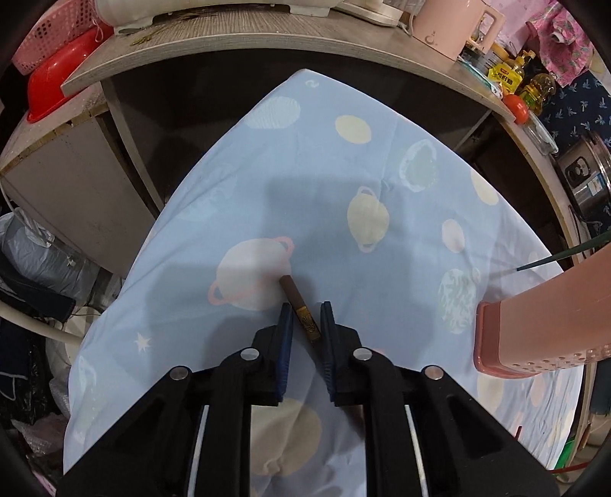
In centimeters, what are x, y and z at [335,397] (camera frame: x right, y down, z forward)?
(1.0, 4.9, 6.6)

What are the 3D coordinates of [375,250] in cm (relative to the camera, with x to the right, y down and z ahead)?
(4.4, 0.1, 14.6)

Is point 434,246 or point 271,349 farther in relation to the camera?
point 434,246

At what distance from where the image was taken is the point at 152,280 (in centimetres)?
10.6

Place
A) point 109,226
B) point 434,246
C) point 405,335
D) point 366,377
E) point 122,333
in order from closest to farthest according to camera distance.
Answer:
point 366,377
point 122,333
point 405,335
point 434,246
point 109,226

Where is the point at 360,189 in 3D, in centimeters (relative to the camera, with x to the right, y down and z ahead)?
(3.8, -4.2, 16.0)

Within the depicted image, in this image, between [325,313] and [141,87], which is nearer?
[325,313]

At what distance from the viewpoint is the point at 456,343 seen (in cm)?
13.6

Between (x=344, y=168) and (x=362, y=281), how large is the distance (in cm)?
8.3

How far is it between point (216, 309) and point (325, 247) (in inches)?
2.77

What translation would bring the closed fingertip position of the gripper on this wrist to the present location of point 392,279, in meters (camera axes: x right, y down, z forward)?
(0.055, -0.015, 0.011)

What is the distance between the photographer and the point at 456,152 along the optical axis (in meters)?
0.596

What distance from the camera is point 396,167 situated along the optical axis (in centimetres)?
17.7

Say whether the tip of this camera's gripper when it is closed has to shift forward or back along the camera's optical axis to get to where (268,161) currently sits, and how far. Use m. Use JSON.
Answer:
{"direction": "forward", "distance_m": 0.021}

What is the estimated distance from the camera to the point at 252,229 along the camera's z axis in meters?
0.130

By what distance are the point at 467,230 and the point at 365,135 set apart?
12.6 centimetres

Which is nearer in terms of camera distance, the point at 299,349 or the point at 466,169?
the point at 299,349

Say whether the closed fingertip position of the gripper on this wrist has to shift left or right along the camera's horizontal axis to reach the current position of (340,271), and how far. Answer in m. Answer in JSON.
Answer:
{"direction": "right", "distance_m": 0.020}

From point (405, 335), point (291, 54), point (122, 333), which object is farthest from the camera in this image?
point (291, 54)

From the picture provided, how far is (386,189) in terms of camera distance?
16.6 centimetres

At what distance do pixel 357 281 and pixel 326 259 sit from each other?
0.074ft

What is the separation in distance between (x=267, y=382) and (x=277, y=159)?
0.136m

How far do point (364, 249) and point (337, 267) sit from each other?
0.023m

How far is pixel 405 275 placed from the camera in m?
0.145

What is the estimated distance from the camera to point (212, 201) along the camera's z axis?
0.131 m

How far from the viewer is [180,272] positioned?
0.112 meters

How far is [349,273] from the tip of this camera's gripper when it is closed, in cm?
3.3
